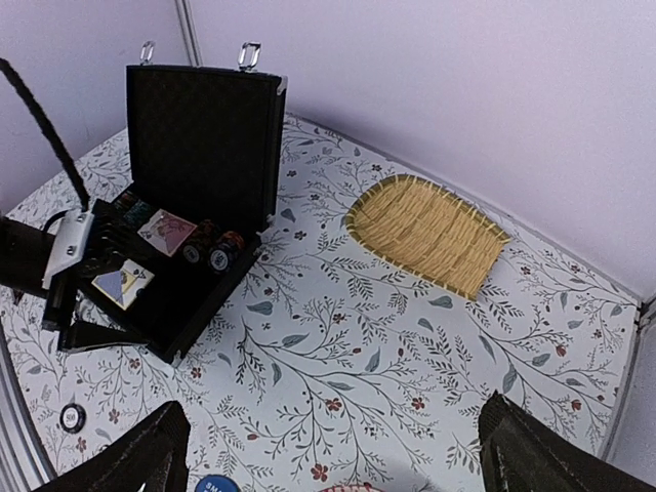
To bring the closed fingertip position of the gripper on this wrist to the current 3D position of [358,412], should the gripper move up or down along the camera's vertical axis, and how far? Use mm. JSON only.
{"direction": "down", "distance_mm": 126}

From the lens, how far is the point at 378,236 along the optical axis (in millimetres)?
476

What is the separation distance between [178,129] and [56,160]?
1.723ft

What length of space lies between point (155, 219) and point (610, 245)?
709 millimetres

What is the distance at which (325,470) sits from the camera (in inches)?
11.79

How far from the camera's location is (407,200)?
51.6 centimetres

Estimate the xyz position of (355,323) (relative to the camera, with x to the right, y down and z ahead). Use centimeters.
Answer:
(3.0, 9.5, 40.8)

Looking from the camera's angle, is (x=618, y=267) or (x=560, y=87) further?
(x=618, y=267)

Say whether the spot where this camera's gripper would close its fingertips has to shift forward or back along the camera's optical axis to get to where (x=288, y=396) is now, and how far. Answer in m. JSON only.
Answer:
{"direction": "forward", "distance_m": 0.259}

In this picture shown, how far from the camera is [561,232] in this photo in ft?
1.565

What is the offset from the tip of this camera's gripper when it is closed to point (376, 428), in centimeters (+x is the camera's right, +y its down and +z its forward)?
(4.7, 14.0, 23.3)

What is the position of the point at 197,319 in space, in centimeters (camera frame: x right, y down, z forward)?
(-15.5, 8.9, 38.4)

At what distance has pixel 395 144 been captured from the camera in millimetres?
615

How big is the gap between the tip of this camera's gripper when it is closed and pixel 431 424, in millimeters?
289

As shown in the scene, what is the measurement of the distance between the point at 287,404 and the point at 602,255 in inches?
20.07

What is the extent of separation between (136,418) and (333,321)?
0.267m

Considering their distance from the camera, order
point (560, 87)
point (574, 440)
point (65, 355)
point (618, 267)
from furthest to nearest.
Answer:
point (618, 267)
point (65, 355)
point (560, 87)
point (574, 440)

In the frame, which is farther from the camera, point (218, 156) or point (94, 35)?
point (94, 35)

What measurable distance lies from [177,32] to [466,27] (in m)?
0.776

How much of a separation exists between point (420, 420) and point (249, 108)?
40.4cm

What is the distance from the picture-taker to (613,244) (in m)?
0.414

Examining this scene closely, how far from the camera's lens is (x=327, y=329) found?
405mm

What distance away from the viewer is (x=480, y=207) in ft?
1.724

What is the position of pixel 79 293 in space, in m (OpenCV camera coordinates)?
(-0.385, 0.077, 0.439)

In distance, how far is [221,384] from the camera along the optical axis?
0.361 metres

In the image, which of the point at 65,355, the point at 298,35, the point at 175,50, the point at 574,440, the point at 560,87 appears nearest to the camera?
the point at 574,440

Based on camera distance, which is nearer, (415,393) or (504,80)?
(415,393)
